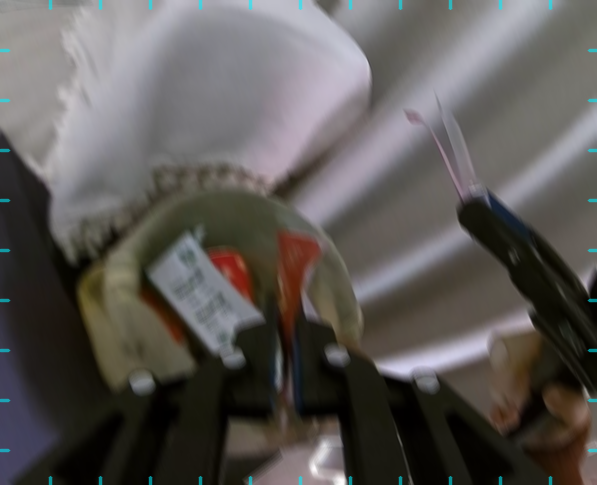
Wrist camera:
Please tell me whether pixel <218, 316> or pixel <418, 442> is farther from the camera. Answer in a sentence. Given pixel <218, 316> and pixel <418, 442>, the farther one from the lens is pixel <218, 316>.
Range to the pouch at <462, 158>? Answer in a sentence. The camera is separated from the pouch at <462, 158> by 16.8cm.
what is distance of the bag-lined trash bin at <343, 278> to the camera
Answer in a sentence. The bag-lined trash bin at <343, 278> has a depth from the camera of 28.5cm.
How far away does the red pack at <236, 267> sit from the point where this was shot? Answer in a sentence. Relative to the camera, the red pack at <236, 267> sits at a depth of 27.7cm.
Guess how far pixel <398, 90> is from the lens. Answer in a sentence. In this image, the depth of pixel <398, 90> is roughly 30.9cm.
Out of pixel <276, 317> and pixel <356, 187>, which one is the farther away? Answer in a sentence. Of the two, pixel <276, 317> and pixel <356, 187>, the farther is pixel <356, 187>.
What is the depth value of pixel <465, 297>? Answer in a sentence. Pixel <465, 297> sits 36.6cm from the camera.
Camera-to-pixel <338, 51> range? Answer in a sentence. The distance from the camera to pixel <338, 51> is 25.8cm.
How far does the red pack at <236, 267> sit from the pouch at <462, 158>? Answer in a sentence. Measured in 3D, the distance from the pouch at <462, 158> to the red pack at <236, 267> is 22.1cm.
